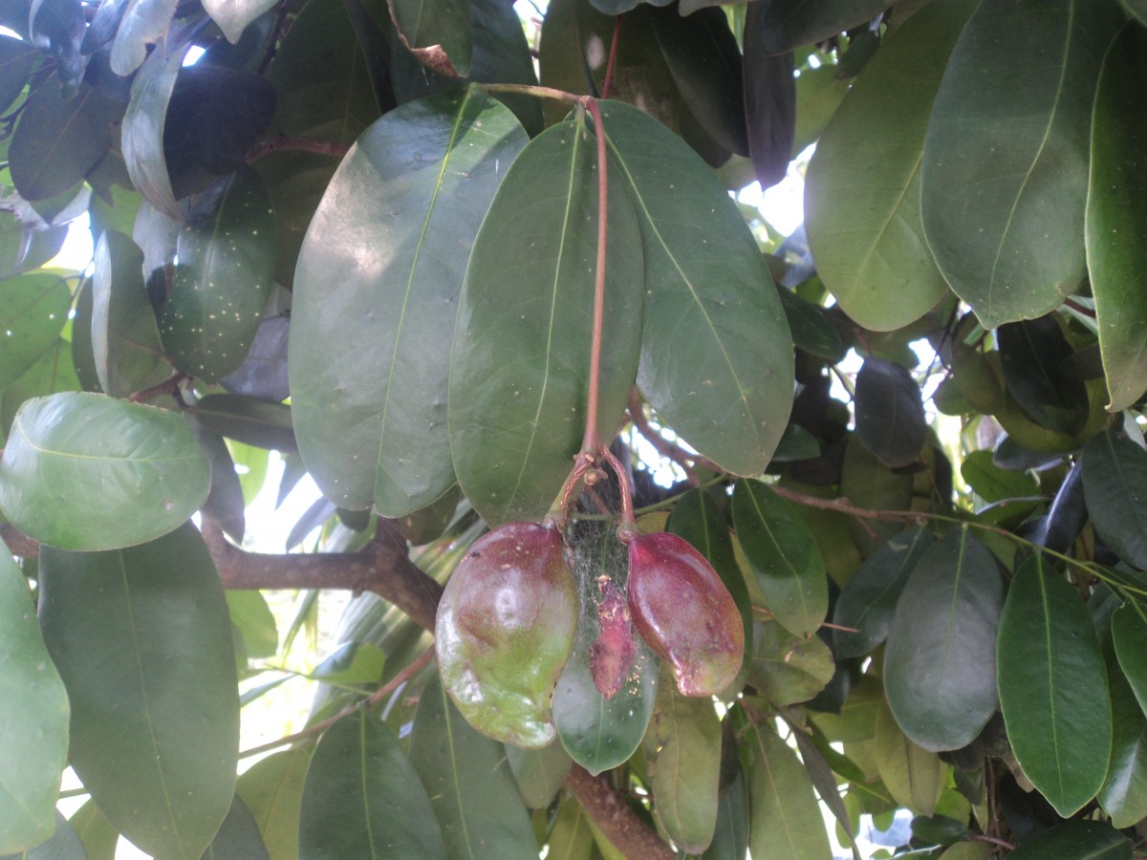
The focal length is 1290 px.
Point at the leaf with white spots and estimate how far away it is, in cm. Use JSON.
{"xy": [222, 277], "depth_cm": 47.0}
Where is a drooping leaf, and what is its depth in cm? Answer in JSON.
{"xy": [392, 299], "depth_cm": 41.3}
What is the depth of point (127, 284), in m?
0.457
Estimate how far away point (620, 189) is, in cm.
43.2
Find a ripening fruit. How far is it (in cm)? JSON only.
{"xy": [508, 631], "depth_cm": 32.9}
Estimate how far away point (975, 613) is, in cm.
57.1
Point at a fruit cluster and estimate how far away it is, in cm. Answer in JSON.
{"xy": [543, 613], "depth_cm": 33.3}
